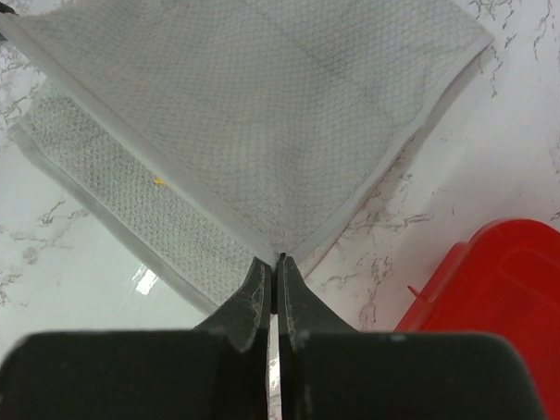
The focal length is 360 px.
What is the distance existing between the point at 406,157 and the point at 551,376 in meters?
0.163

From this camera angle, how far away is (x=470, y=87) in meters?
0.229

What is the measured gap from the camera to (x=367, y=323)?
0.783 feet

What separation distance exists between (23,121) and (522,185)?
348 millimetres

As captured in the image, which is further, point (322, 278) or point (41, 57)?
point (322, 278)

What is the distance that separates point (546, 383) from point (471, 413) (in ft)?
0.855

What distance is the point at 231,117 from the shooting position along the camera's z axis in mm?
227

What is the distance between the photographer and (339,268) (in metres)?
0.241

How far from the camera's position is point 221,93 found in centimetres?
23.1

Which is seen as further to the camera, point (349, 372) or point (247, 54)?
point (247, 54)

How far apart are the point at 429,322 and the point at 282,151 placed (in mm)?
125

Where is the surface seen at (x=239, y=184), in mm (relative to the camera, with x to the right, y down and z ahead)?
(-24, -15, 212)

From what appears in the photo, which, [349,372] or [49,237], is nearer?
[349,372]

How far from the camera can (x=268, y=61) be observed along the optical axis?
23.6 cm

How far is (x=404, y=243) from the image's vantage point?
235 millimetres

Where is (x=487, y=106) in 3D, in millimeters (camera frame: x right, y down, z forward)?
(131, -65, 228)

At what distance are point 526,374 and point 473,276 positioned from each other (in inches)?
5.52

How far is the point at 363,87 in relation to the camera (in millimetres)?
234

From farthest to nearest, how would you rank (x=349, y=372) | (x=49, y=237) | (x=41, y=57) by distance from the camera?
1. (x=49, y=237)
2. (x=41, y=57)
3. (x=349, y=372)

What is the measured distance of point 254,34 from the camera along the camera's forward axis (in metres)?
0.238

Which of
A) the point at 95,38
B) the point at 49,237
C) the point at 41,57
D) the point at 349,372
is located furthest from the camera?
the point at 49,237

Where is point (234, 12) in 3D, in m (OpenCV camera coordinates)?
(-0.030, -0.131, 0.240)
